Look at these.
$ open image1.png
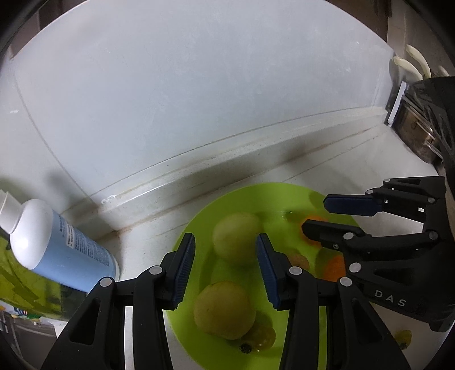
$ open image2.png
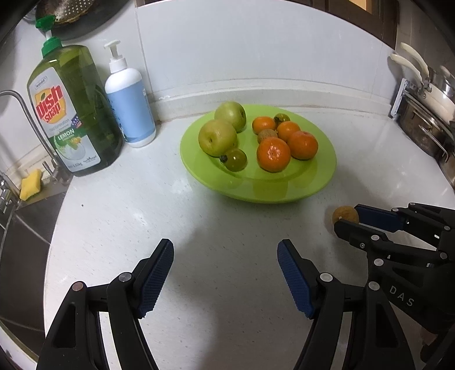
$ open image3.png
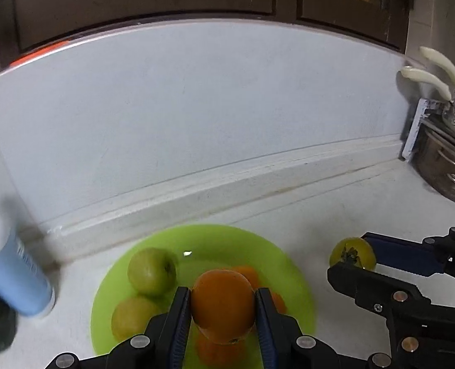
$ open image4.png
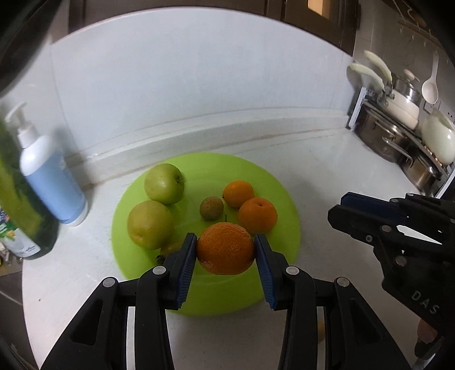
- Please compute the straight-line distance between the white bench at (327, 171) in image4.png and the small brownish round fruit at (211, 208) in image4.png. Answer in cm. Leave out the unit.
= 24.1
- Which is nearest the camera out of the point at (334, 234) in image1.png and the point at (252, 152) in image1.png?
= point at (334, 234) in image1.png
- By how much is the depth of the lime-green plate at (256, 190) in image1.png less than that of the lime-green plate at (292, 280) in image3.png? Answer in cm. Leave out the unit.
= 4.4
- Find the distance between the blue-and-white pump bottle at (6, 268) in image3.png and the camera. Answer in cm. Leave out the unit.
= 16.0
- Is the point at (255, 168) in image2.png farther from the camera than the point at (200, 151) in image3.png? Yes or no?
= No.
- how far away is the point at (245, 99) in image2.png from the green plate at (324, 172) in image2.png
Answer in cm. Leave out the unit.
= 22.3
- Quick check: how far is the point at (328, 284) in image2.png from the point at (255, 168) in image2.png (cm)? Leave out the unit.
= 17.5
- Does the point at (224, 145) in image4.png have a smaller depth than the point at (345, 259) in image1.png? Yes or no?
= No.
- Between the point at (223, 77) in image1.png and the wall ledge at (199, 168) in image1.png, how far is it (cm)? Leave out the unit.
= 10.3
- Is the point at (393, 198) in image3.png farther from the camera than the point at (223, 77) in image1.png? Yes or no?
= Yes.
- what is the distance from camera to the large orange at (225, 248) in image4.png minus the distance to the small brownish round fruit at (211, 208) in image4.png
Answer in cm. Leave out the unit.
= -9.1
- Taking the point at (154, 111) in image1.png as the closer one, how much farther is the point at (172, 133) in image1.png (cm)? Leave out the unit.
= 2.6
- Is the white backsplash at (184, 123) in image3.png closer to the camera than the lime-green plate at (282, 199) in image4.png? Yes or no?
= No.
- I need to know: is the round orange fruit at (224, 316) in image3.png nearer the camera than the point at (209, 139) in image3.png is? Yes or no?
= Yes.
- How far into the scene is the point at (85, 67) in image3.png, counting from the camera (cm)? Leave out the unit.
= 20.0
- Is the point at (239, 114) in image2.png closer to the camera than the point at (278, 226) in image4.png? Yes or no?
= No.
